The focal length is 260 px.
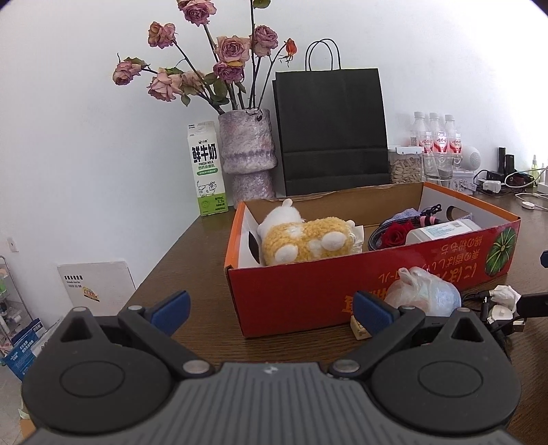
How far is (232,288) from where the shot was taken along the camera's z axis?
0.184m

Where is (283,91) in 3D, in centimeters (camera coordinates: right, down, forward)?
(2.7, -31.3, 52.3)

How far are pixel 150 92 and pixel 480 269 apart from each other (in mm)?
598

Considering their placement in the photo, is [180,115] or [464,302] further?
[180,115]

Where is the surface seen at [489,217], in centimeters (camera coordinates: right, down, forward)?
(28.1, -1.4, 24.1)

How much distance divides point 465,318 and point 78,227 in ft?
3.394

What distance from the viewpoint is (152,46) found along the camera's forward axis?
0.408 metres

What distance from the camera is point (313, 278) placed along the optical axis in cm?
18.4

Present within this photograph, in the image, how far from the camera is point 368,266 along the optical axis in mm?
183

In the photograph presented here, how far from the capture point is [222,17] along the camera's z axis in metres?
0.527

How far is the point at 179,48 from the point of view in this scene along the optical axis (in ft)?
1.832

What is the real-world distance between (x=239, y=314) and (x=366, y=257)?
10.7 cm

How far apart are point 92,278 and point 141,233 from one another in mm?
346

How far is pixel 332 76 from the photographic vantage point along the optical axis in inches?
20.13

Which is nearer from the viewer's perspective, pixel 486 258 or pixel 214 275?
pixel 486 258

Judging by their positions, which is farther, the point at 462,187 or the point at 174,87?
the point at 462,187

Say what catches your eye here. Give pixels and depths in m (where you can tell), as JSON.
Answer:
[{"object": "milk carton", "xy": [207, 171], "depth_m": 0.591}, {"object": "yellow plush toy", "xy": [305, 240], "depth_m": 0.265}, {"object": "black paper bag", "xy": [331, 130], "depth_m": 0.544}, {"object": "crumpled white tissue", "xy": [503, 295]}]

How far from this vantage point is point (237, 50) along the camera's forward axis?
1.321ft
